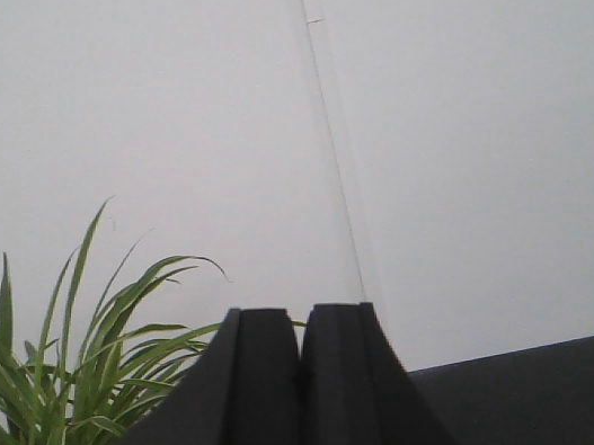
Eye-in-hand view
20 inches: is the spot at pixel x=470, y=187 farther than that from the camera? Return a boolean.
True
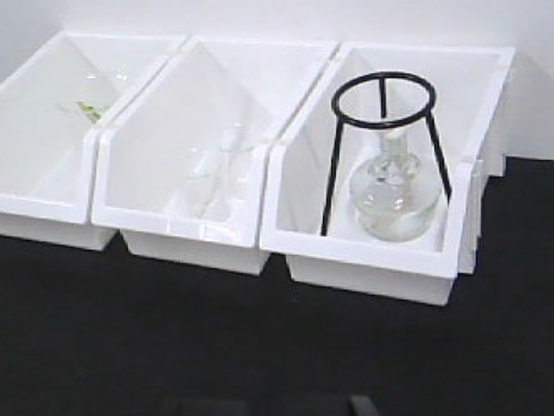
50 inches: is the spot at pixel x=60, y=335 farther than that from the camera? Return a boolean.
False
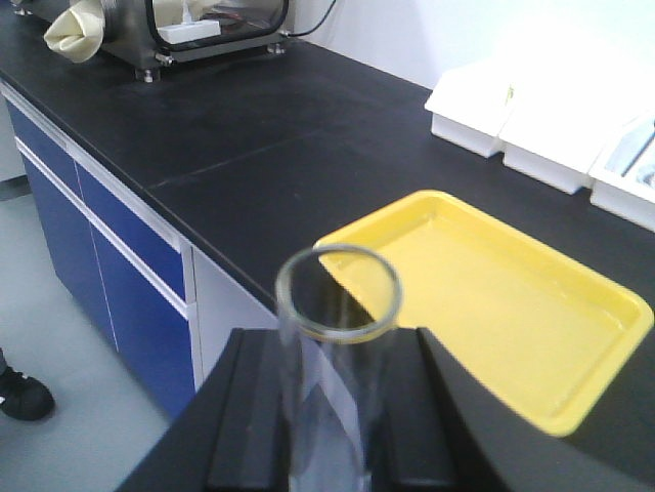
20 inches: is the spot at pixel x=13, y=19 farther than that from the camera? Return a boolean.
True
